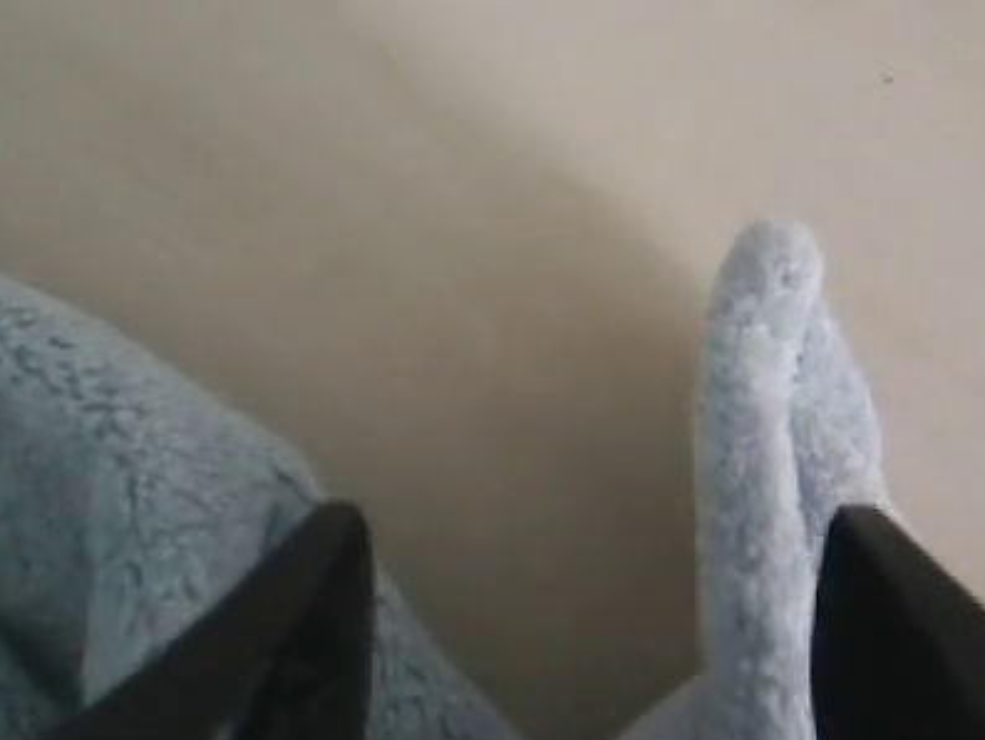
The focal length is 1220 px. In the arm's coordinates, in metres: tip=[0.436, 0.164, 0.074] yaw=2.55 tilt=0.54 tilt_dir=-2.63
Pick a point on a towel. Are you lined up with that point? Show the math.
Towel: at (45, 502)
Going straight down, the gripper lands at: (469, 520)
Gap right in the picture ≈ -0.058 m
Gap up in the picture ≈ 0.004 m
Picture right, in the arm's axes = (cos(yaw), sin(yaw)) = (cos(2.55), sin(2.55)) = (-0.830, 0.558)
Picture up, in the arm's axes = (-sin(yaw), cos(yaw)) = (-0.558, -0.830)
Move = gap right × picture right + gap up × picture up = -0.058 × (-0.830, 0.558) + 0.004 × (-0.558, -0.830) = (0.046, -0.036) m
Goal = tip + move = (0.436, 0.164) + (0.046, -0.036) = (0.482, 0.128) m
Length of the move = √(0.046² + (-0.036)²) = 0.058 m
Lined up (within 0.02 m)? 0.058 ≥ 0.02, so no
